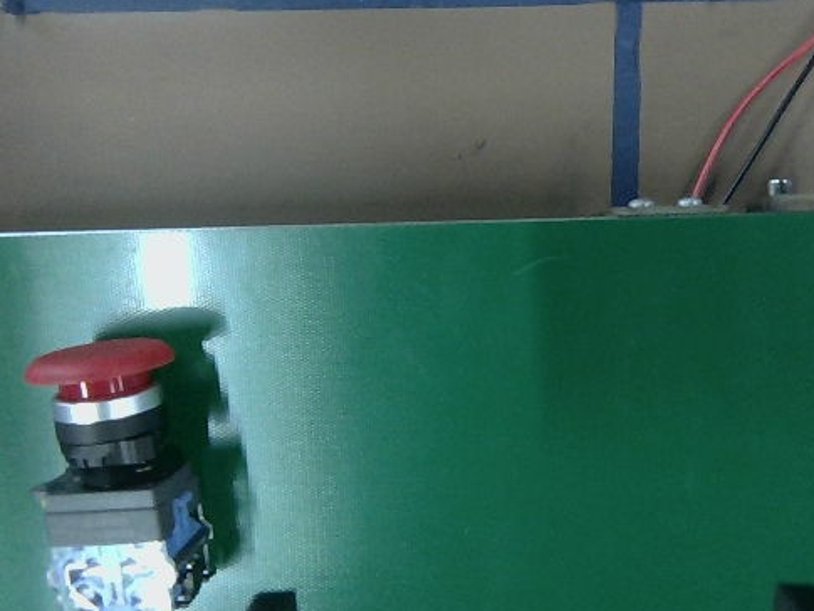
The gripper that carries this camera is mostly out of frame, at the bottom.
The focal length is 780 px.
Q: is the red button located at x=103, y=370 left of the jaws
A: yes
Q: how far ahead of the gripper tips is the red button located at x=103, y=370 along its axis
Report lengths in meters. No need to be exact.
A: 0.07 meters
